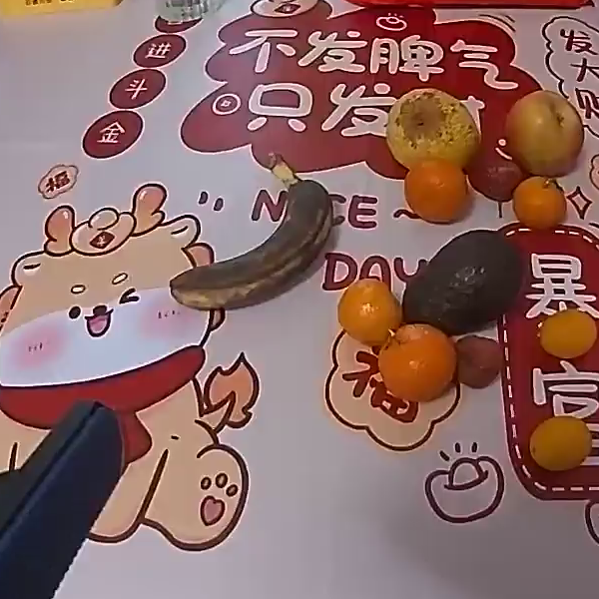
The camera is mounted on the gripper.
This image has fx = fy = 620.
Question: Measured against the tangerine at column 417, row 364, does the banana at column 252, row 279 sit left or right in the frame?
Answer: left

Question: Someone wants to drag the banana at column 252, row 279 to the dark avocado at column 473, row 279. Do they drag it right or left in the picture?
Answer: right

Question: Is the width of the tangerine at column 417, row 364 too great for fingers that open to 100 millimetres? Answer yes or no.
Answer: No

